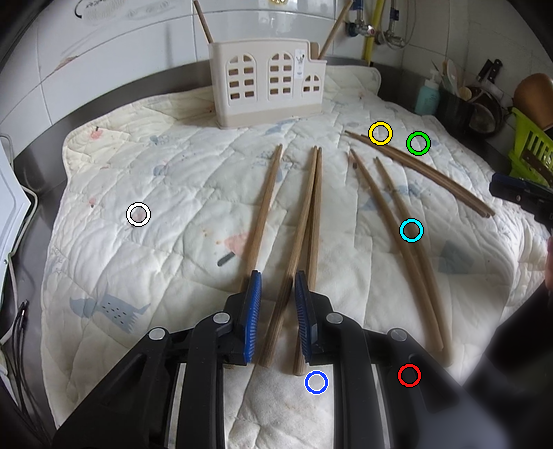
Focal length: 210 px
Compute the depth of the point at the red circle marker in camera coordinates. 4.1cm
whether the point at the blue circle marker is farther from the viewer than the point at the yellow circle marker no
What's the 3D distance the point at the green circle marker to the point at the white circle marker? 41.9cm
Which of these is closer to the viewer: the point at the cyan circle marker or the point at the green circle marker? the point at the cyan circle marker
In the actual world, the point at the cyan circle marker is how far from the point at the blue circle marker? 14.6cm
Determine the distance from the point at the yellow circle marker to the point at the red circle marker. 35.8cm
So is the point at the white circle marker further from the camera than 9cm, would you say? yes
